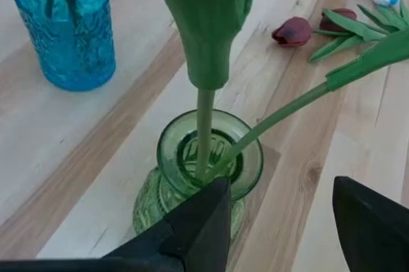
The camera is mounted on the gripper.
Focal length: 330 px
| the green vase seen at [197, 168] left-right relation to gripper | left |
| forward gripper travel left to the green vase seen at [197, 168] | 3.7 cm |
